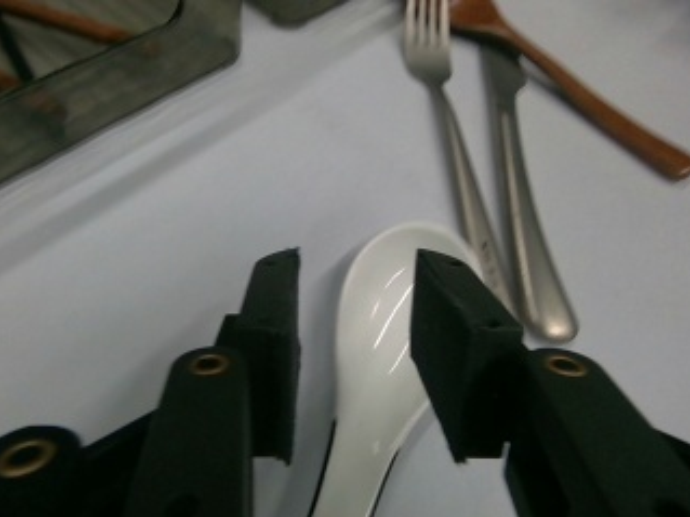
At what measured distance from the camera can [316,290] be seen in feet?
0.53

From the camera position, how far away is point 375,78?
22.6 cm

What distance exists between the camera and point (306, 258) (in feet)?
0.55

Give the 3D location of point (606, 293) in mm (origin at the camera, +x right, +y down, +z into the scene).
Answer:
(98, 13, 182)

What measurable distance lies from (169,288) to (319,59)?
13.8 cm

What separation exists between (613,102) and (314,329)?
203 millimetres

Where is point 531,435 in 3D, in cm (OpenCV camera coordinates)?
(2.7, 2.6, 7.0)

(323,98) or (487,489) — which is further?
(323,98)

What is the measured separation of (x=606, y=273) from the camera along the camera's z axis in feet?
0.61

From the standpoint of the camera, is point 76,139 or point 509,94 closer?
point 76,139

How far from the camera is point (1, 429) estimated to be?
0.396 ft

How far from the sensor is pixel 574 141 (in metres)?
0.23

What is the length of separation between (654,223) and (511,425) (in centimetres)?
17.1

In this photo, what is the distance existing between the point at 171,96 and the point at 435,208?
0.12 meters

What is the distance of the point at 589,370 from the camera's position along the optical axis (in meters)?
0.07

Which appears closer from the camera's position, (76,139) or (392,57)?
(76,139)

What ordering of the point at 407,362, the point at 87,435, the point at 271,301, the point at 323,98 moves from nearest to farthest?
the point at 271,301, the point at 87,435, the point at 407,362, the point at 323,98

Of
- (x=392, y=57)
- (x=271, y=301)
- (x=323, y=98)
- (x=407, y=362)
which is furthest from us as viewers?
(x=392, y=57)

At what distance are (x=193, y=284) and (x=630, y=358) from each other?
0.15 metres

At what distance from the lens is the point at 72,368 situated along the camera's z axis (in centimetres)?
13.2

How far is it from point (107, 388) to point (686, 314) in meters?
0.20

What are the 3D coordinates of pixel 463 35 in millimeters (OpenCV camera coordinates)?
(63, -119, 255)

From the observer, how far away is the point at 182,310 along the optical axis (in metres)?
0.15
